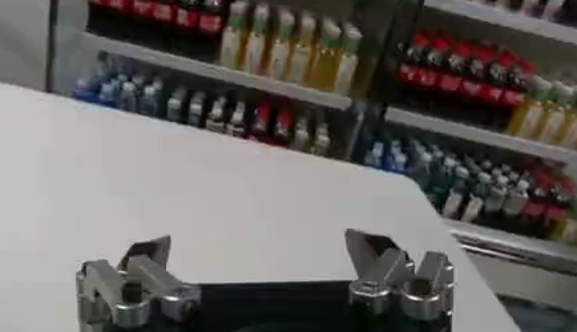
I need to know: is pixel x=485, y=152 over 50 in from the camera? yes
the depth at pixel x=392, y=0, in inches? 48.5 in
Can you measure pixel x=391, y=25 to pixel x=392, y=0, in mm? 76 mm
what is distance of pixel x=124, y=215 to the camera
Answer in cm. 42.7 cm
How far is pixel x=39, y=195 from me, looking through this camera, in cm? 41.6 cm
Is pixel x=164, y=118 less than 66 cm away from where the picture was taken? no
